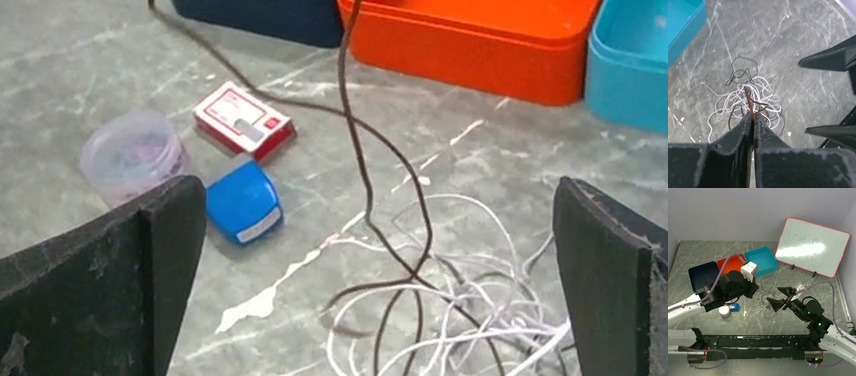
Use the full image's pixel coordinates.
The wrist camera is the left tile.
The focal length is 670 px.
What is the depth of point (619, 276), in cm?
10.3
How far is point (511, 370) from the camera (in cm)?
33.7
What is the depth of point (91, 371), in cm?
9.6
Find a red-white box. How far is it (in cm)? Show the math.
Position in the image: (244, 123)
Edges: (225, 150), (257, 100)
Apparent span = √((257 - 225)² + (150 - 100)²) = 59 px
Physical span ≈ 4.1 cm
Depth = focal length × physical span / apparent span = 670 × 4.1 / 59 = 46.6 cm
